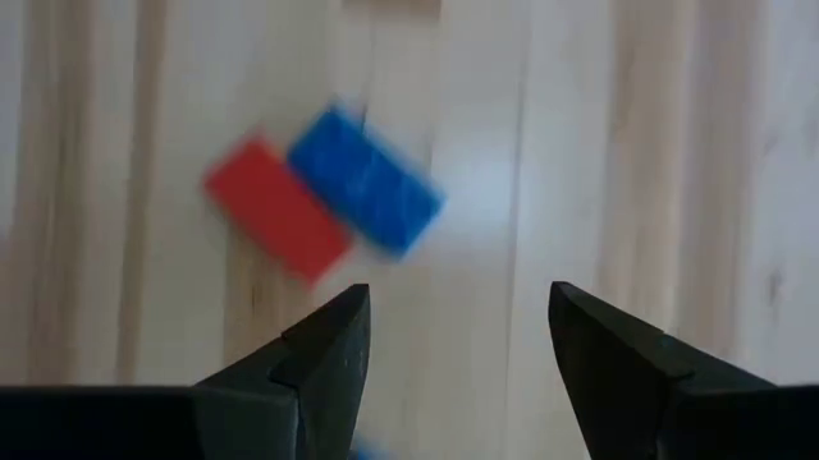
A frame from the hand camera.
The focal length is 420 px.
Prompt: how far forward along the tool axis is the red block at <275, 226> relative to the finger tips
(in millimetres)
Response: ~67mm

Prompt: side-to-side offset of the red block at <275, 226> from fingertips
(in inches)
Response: 2.7in to the left

